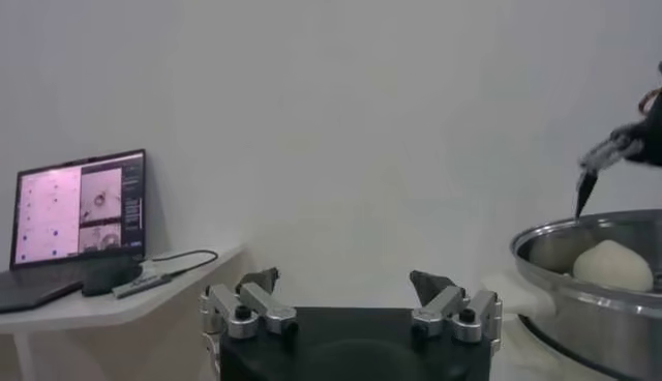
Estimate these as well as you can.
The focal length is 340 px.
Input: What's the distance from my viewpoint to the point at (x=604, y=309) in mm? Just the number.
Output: 270
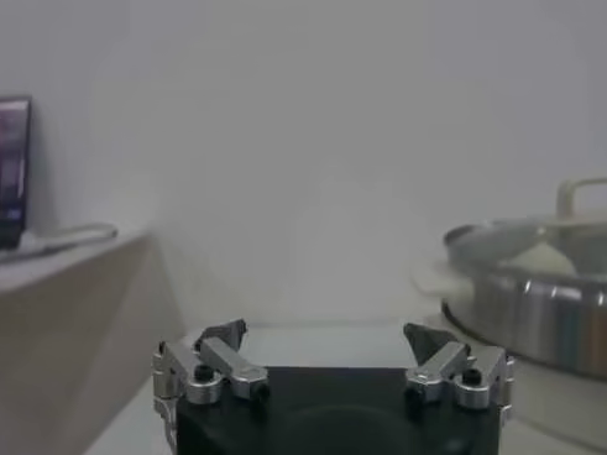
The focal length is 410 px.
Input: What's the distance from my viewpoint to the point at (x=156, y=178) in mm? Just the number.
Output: 783
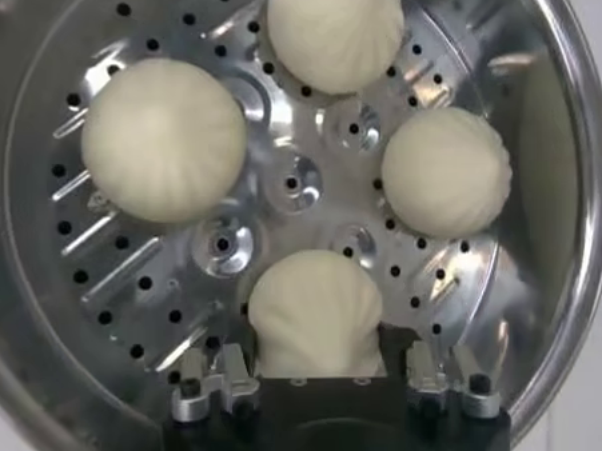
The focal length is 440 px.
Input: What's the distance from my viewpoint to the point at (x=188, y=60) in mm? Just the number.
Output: 238
